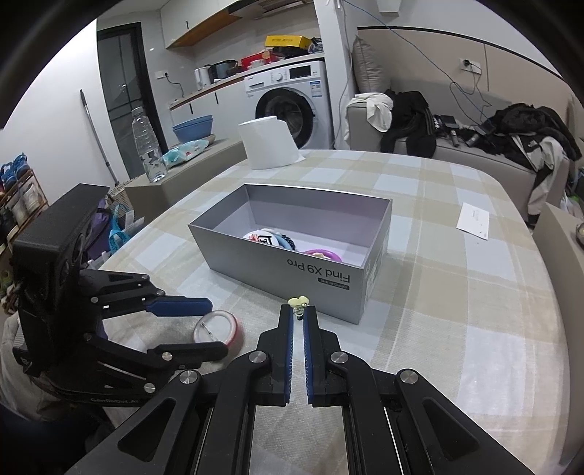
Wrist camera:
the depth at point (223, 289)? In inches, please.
8.9in

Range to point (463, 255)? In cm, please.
20.6cm

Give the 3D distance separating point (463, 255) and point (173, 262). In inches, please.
14.4in

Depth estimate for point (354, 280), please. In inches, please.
5.5in

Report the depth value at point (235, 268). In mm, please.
216mm

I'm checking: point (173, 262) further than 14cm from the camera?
yes

